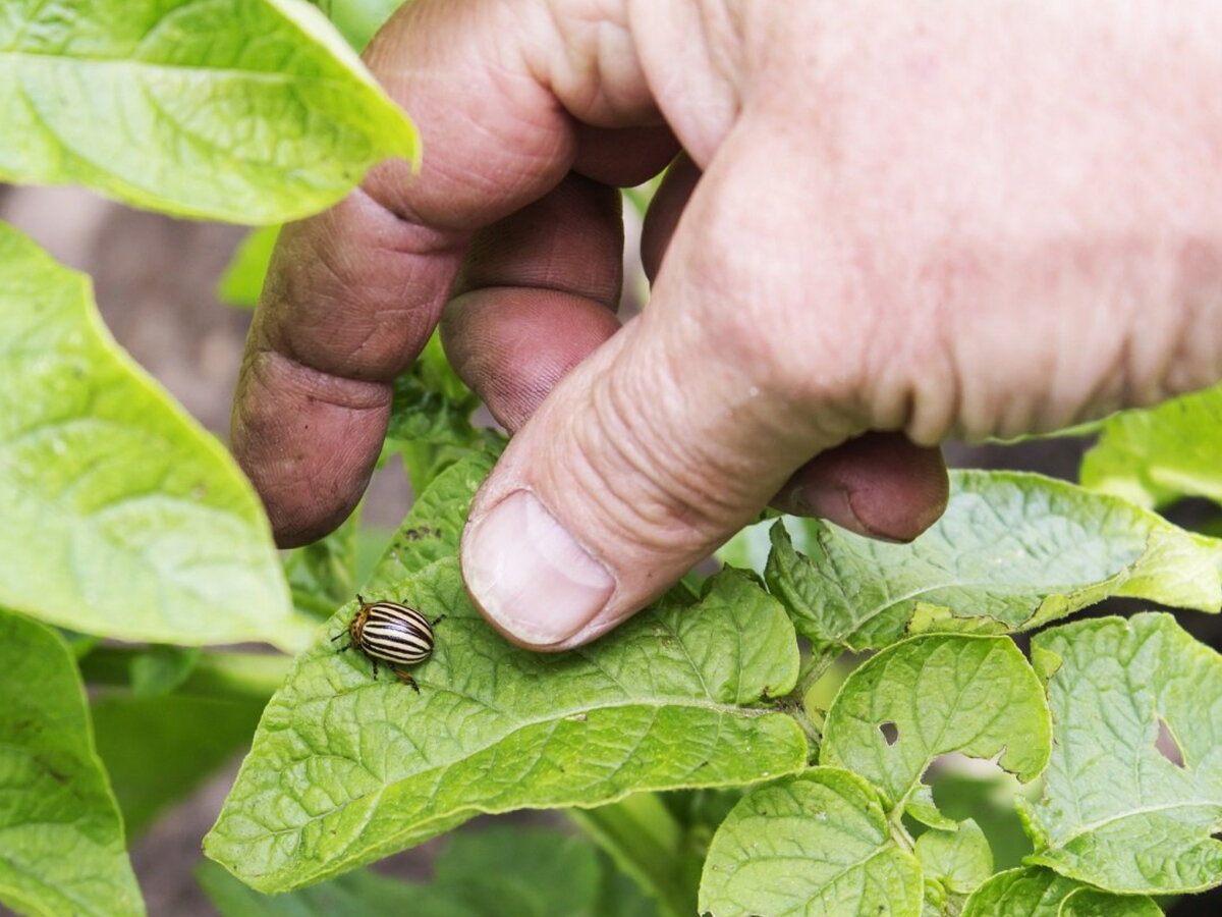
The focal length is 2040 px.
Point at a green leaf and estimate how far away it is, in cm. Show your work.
Location: (503, 730)
Edges: (225, 803), (796, 661)
Span in the image = √((796 − 225)² + (803 − 661)²) = 588 px
True span ≈ 6.2 cm
Depth = focal length × true span / span in the image = 2040 × 6.2 / 588 = 21.5 cm
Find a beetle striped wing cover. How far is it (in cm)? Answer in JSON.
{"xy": [396, 634], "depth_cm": 21.7}
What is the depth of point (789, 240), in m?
0.195
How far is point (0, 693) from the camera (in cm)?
20.3
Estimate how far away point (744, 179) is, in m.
0.199
